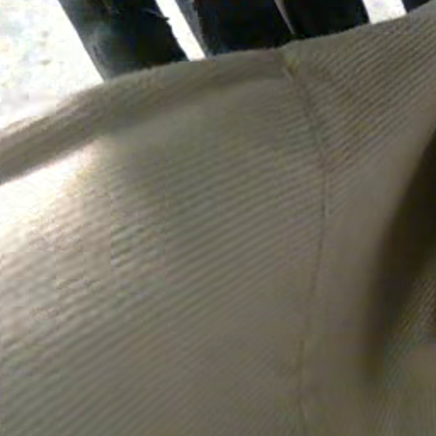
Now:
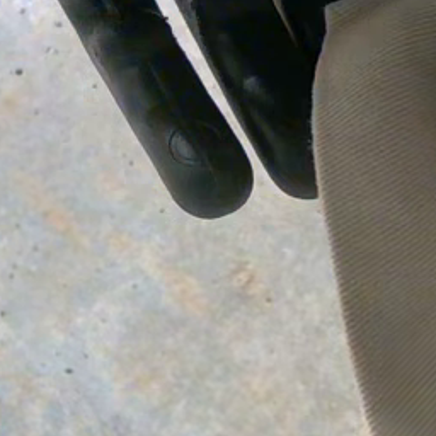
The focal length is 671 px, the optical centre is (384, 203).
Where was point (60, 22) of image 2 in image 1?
hidden
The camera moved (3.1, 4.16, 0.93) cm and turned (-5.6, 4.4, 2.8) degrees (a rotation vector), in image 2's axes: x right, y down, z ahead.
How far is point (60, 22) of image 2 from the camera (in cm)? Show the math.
Same point in image 1: hidden, so can't triangulate
Depth by eye ≈ 72.4 cm
